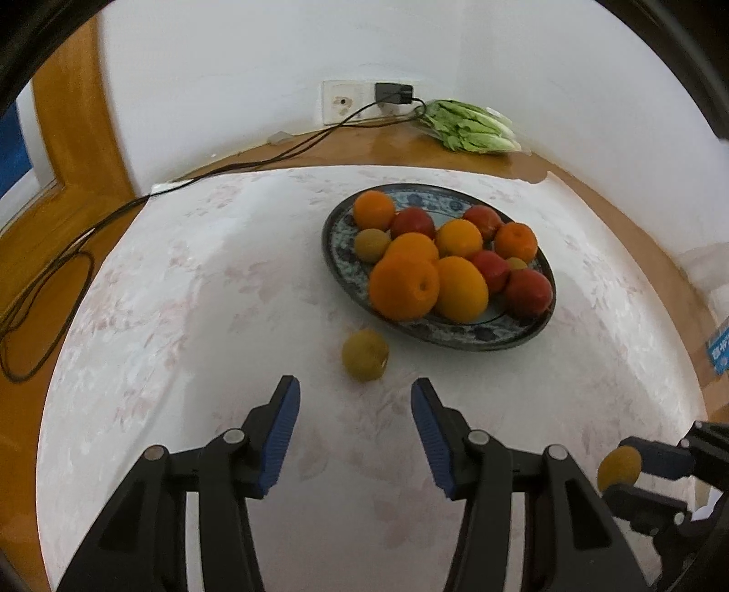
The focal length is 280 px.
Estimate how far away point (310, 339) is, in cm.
15.5
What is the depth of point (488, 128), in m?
0.375
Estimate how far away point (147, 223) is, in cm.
23.2
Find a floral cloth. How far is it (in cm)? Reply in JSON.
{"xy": [182, 319], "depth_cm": 15.9}
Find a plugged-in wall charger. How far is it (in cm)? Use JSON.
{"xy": [394, 94], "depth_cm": 38.7}
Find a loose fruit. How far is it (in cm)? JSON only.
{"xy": [366, 355], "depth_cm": 12.9}
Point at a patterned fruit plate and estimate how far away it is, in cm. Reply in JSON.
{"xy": [337, 246], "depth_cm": 18.5}
